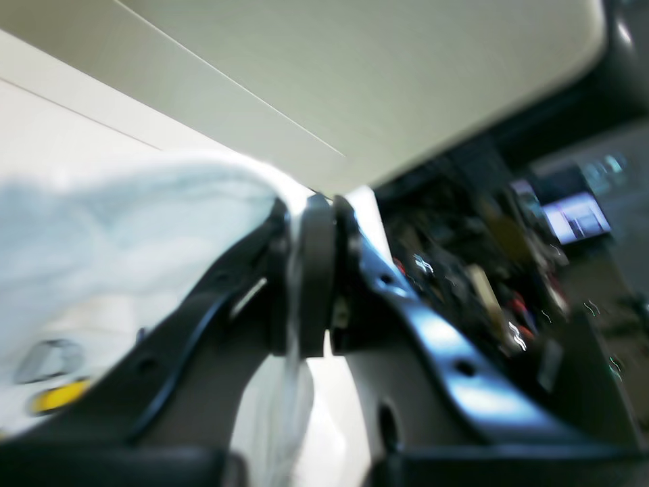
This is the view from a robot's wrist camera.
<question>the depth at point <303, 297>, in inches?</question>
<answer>approx. 3.8 in</answer>
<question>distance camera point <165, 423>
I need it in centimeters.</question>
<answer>approx. 5.3 cm</answer>
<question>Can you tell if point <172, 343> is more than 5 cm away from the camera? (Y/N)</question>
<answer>Y</answer>
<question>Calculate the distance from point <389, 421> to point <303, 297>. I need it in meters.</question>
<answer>approx. 0.036 m</answer>
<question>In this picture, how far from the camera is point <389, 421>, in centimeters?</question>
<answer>approx. 7.7 cm</answer>
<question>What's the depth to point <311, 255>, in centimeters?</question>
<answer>approx. 9.6 cm</answer>
